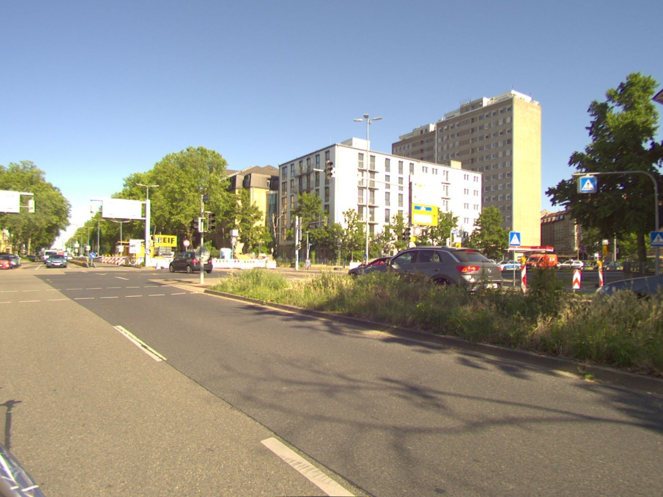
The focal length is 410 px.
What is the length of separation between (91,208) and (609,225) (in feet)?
156

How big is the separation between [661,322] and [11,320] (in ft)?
39.1

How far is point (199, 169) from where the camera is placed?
72864mm

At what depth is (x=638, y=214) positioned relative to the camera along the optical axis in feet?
97.7

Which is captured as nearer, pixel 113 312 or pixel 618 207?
pixel 113 312

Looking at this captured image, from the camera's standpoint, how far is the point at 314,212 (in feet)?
197

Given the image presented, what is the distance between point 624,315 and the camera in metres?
5.54

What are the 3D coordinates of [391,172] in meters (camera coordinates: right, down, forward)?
(10.09, -12.56, 70.06)

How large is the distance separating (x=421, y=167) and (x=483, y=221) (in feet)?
48.4

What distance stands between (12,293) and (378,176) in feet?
190

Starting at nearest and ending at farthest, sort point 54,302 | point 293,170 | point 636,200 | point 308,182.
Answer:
point 54,302
point 636,200
point 308,182
point 293,170

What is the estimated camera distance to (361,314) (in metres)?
8.22

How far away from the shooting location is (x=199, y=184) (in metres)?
70.8

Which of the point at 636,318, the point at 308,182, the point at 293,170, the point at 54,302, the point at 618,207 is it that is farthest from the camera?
the point at 293,170

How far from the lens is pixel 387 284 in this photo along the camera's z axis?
9.28m

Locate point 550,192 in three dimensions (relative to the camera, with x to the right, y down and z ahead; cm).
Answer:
(1780, -440, 3389)

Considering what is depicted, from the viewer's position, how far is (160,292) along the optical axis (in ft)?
54.4

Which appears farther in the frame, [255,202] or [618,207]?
[255,202]

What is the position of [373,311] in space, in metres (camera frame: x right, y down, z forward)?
(0.82, 1.19, 8.13)

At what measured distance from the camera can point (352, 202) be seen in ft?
214

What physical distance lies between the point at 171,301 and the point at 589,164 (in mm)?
34811

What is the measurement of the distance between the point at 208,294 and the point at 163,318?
469 centimetres

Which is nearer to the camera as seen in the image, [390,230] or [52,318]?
[52,318]
